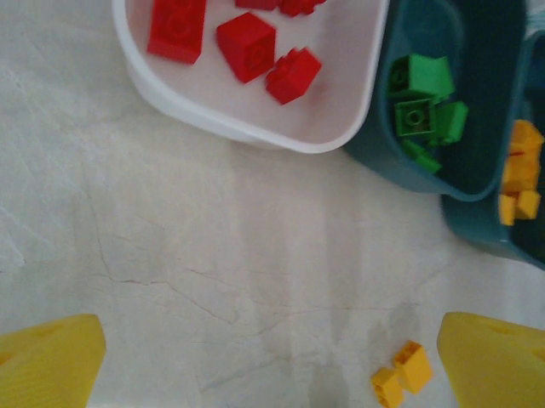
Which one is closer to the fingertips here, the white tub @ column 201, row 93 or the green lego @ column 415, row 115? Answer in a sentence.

The jaws are nearer to one of the white tub and the green lego @ column 415, row 115, namely the white tub.

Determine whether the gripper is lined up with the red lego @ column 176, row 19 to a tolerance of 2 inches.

No

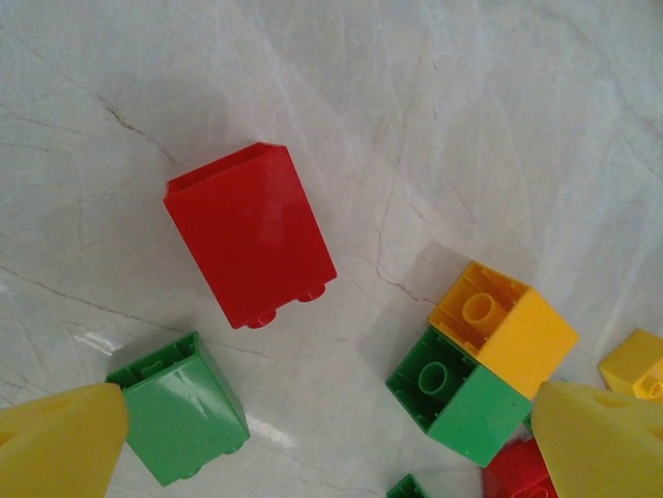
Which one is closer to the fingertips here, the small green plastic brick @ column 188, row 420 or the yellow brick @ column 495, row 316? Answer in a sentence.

The jaws are nearer to one of the small green plastic brick @ column 188, row 420 and the yellow brick @ column 495, row 316, namely the small green plastic brick.

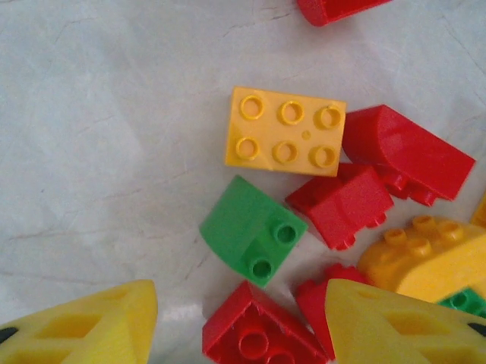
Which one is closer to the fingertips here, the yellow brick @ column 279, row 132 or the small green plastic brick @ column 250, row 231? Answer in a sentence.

The jaws are nearer to one of the yellow brick @ column 279, row 132 and the small green plastic brick @ column 250, row 231, namely the small green plastic brick.

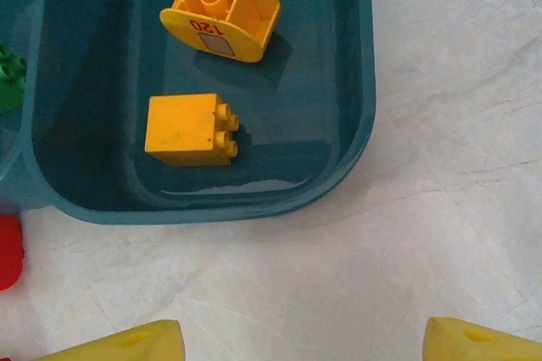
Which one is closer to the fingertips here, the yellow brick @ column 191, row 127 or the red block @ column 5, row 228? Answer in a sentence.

The jaws are nearer to one of the yellow brick @ column 191, row 127 and the red block @ column 5, row 228, namely the yellow brick.

